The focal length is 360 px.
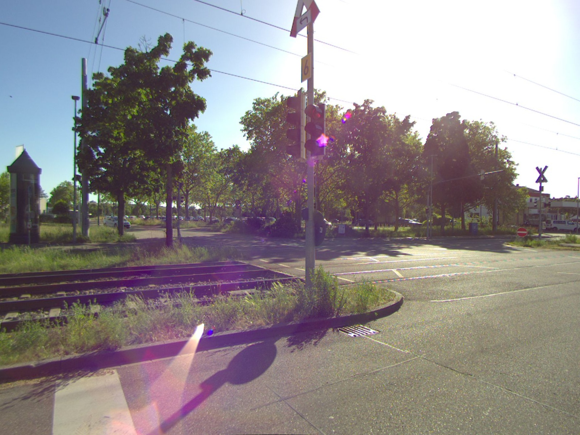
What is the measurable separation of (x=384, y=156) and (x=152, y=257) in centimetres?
3030

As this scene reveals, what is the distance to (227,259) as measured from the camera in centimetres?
1264

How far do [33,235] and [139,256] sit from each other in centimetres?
1388

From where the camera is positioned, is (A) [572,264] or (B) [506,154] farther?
(B) [506,154]

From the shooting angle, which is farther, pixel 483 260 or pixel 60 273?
pixel 483 260

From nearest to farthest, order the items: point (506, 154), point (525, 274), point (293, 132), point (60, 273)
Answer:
1. point (293, 132)
2. point (60, 273)
3. point (525, 274)
4. point (506, 154)

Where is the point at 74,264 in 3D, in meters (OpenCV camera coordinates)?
(-6.49, 1.35, 10.49)

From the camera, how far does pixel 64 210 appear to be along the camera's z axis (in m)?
66.6

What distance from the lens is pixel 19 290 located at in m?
7.53

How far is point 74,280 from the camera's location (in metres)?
8.17

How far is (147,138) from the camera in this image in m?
12.7

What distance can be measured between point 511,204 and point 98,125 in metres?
52.0

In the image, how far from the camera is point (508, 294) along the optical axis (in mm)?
7539

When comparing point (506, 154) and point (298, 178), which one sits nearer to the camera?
point (298, 178)

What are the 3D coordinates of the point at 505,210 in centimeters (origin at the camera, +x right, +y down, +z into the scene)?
(3051, -100, 5209)

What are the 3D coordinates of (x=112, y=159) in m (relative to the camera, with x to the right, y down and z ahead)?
(-12.21, -3.85, 24.10)

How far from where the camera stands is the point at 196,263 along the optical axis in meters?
12.0

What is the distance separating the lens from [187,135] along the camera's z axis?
13820 millimetres

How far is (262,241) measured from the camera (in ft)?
79.5

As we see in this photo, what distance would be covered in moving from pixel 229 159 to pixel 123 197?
459 inches

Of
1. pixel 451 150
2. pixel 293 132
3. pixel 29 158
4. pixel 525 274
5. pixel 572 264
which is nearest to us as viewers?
pixel 293 132

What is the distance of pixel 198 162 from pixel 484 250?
43203 mm

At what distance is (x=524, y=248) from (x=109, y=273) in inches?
788
